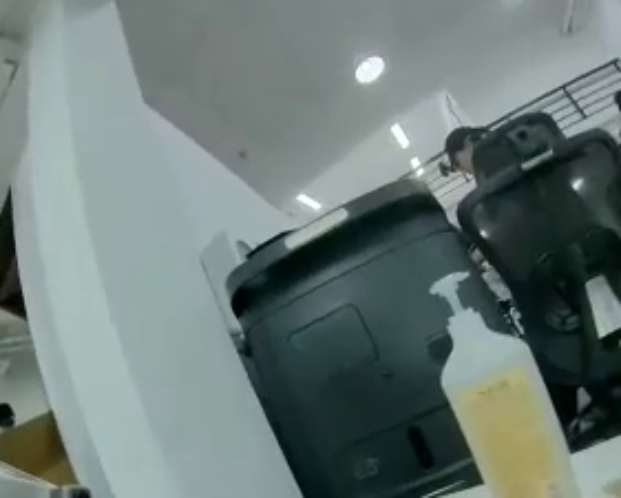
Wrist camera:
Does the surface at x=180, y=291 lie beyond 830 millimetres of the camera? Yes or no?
No.
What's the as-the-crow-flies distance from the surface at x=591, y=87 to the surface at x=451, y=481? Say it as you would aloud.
Seven thousand seven millimetres.
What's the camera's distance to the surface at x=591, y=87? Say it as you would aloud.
Four thousand seven hundred twenty-four millimetres.
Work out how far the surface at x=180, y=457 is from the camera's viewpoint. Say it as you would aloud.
Three hundred ninety-nine millimetres.
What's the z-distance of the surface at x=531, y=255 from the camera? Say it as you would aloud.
Eight hundred seventy-seven millimetres.
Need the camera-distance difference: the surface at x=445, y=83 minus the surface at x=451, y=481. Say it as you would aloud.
Five thousand one hundred twenty-six millimetres.
